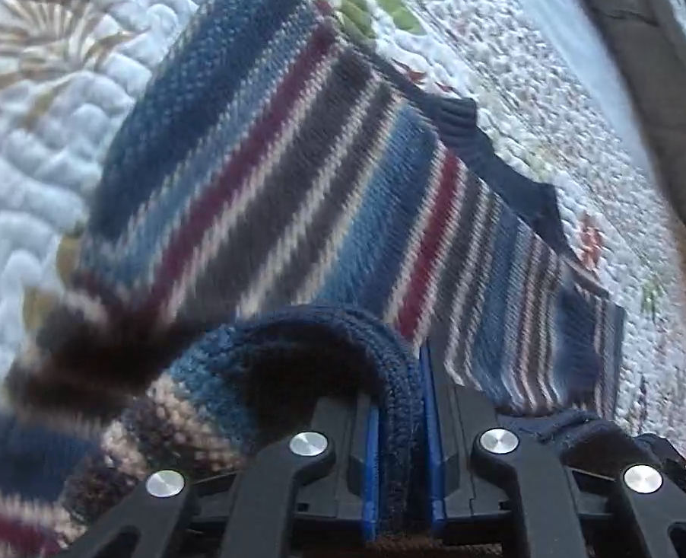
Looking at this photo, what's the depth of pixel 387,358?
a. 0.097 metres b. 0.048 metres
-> a
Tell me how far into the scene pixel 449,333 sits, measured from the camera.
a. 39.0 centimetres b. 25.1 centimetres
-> b
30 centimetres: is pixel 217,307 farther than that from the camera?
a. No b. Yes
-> a
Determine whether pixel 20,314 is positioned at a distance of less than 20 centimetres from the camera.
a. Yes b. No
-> a
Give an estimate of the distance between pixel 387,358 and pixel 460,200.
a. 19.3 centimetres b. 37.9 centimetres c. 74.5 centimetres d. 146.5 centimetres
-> a
